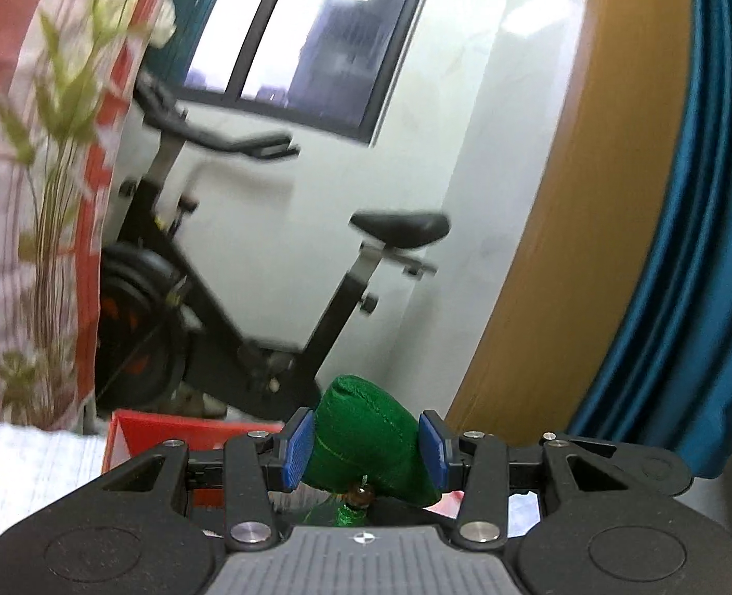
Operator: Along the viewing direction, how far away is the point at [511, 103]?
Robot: The camera is 88.4 centimeters from the point at [511, 103].
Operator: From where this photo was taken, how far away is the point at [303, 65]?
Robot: Somewhere near 118.1 centimeters.
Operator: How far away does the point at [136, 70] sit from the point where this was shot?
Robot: It's about 63.4 centimeters away.
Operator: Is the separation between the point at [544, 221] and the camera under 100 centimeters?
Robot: yep
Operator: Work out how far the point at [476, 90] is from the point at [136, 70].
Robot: 101.5 centimeters
